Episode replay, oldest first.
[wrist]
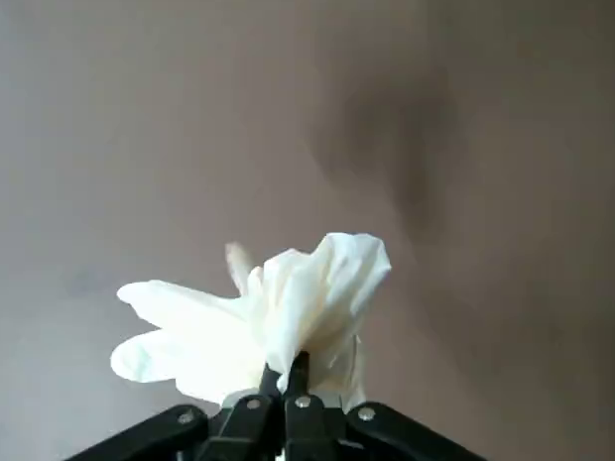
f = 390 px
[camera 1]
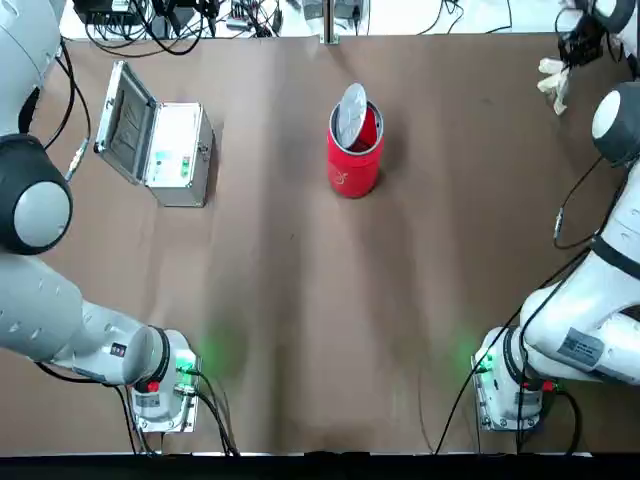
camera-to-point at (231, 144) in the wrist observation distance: 31.2 cm
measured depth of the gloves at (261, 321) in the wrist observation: 15.6 cm
